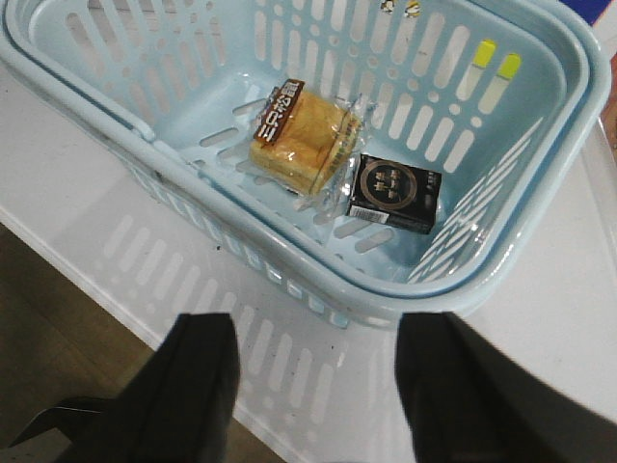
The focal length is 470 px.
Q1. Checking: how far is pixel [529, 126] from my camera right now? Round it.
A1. approx. 12 inches

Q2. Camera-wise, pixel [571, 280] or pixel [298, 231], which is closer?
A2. pixel [298, 231]

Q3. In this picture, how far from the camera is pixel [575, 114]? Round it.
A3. approx. 10 inches

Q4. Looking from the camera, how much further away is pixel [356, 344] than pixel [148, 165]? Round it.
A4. approx. 6 inches

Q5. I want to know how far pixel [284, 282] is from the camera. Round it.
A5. approx. 14 inches

